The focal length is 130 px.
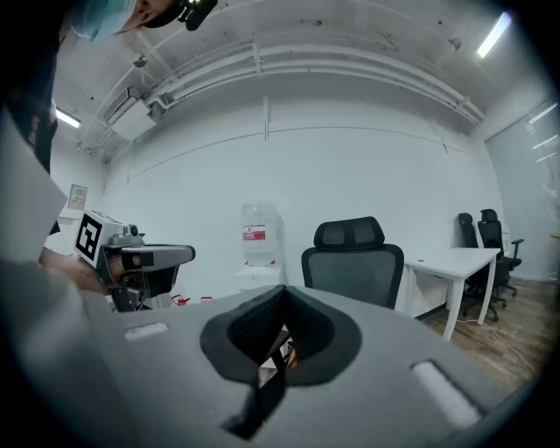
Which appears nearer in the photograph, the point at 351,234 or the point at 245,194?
the point at 351,234

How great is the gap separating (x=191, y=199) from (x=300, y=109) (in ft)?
5.256

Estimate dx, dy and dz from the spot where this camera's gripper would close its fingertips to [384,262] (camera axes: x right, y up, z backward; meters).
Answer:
(0.507, -0.147, -0.428)

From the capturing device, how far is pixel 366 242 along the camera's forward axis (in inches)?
23.60

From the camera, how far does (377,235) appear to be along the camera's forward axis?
1.811ft

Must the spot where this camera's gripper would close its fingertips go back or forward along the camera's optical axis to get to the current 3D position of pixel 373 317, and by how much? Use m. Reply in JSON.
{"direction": "back", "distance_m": 0.058}

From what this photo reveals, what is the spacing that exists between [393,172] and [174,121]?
10.064 ft

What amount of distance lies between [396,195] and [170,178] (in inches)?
101.99

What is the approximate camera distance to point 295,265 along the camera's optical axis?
107.8cm

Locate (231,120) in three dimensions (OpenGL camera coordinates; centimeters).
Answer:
(-61.4, 123.0, -133.1)

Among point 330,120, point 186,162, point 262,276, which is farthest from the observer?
point 186,162

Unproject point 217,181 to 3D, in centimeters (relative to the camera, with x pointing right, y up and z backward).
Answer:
(-66.2, 40.6, -125.5)

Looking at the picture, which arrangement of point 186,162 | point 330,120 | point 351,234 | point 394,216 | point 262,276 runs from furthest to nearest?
point 186,162 > point 330,120 > point 394,216 > point 262,276 > point 351,234

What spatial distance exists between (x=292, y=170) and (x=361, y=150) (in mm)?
754

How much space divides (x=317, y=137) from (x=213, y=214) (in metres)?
1.299

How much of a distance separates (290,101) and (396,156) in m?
1.382

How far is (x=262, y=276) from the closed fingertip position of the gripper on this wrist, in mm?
779

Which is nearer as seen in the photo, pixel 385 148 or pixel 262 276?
pixel 262 276

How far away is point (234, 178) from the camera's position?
1235mm

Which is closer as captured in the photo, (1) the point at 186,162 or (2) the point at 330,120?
(2) the point at 330,120

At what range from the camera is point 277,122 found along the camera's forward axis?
1.265 m

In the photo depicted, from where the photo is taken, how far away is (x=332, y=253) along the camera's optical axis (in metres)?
0.697

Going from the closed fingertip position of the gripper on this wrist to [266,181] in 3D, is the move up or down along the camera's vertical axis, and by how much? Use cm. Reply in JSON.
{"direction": "up", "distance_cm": 41.9}

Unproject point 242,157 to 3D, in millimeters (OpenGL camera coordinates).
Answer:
(-400, 657, -1254)

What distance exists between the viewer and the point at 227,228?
1.179 m

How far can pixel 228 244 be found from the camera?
1160 millimetres

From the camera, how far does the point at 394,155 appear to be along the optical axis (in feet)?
3.555
